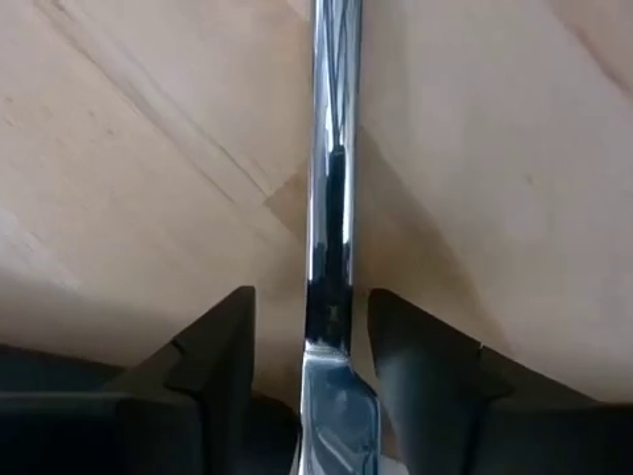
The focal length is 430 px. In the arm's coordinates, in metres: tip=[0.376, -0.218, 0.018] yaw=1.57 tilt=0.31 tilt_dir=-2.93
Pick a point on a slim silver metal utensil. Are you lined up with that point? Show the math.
Slim silver metal utensil: pixel (340, 408)
Spot straight below the gripper: (314, 315)
Error right in the picture ≈ 0.006 m
Error up in the picture ≈ -0.022 m
Picture right, in the arm's axes = (cos(yaw), sin(yaw)) = (cos(1.57), sin(1.57)) = (0.001, 1.000)
Picture up, in the arm's axes = (-sin(yaw), cos(yaw)) = (-1.000, 0.001)
Move = error right × picture right + error up × picture up = 0.006 × (0.001, 1.000) + (-0.022) × (-1.000, 0.001) = (0.022, 0.006) m
Target = tip + move = (0.376, -0.218) + (0.022, 0.006) = (0.398, -0.212) m
Length of the move = √(0.022² + 0.006²) = 0.023 m
Lined up (within 0.02 m)? 0.023 ≥ 0.02, so no
